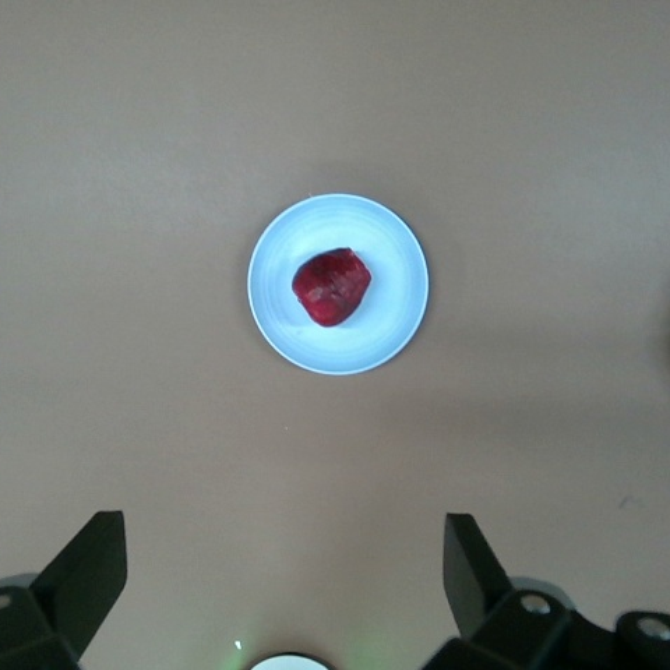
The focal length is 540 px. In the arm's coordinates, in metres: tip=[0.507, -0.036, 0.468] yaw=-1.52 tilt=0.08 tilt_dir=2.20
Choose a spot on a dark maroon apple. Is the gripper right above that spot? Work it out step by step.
Dark maroon apple: at (331, 282)
Going straight down, the gripper lands at: (335, 342)
Error right in the picture ~ -0.001 m
Error up in the picture ~ 0.070 m
Picture right, in the arm's axes = (cos(yaw), sin(yaw)) = (cos(-1.52), sin(-1.52)) = (0.051, -0.999)
Picture up, in the arm's axes = (-sin(yaw), cos(yaw)) = (0.999, 0.051)
Move = error right * picture right + error up * picture up = -0.001 * (0.051, -0.999) + 0.070 * (0.999, 0.051) = (0.070, 0.005) m
Target = tip + move = (0.507, -0.036) + (0.070, 0.005) = (0.577, -0.031) m
Distance to move = sqrt(0.070**2 + 0.005**2) = 0.070 m
Lined up (within 0.02 m)? 0.070 >= 0.02, so no
